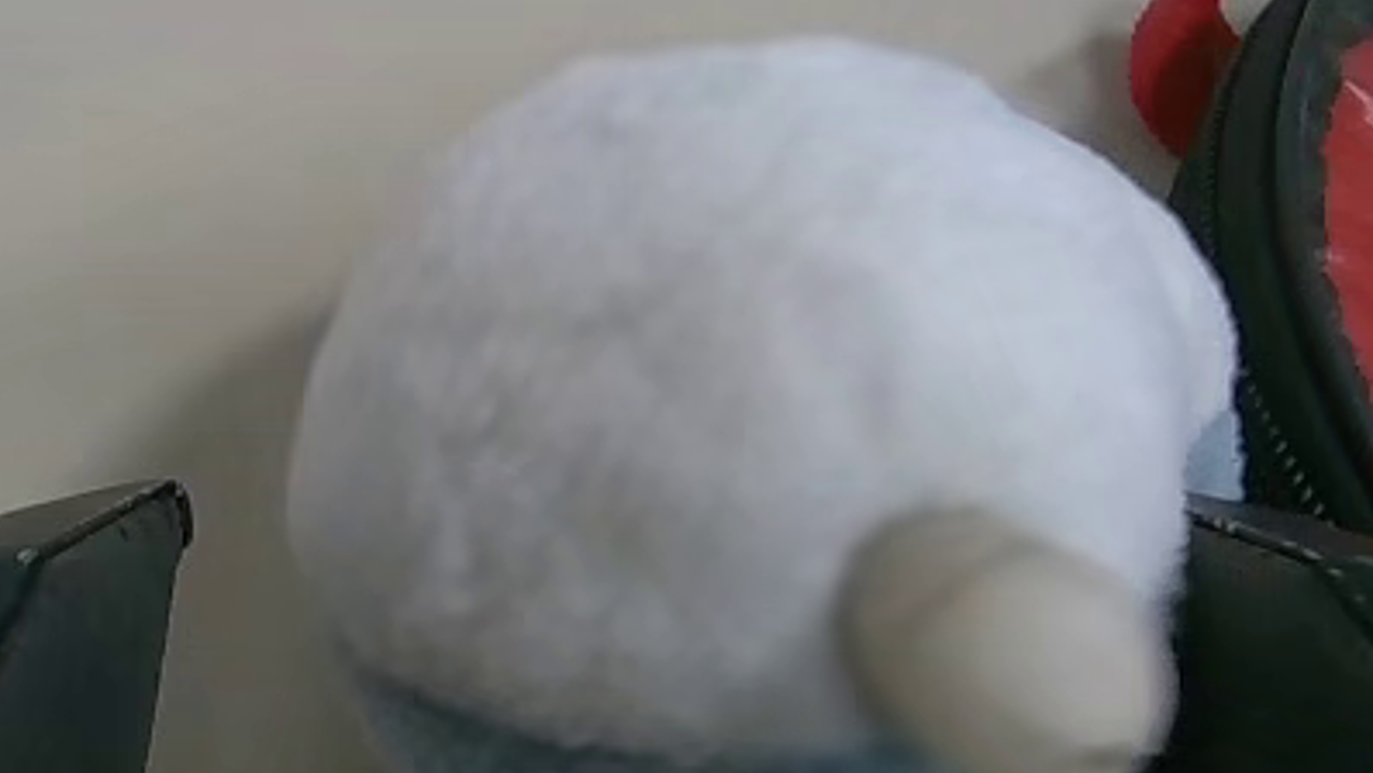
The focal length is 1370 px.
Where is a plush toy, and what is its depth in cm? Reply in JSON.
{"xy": [767, 408], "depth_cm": 8.0}
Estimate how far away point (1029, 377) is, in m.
0.08
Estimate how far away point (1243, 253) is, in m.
0.14
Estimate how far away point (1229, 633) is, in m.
0.08
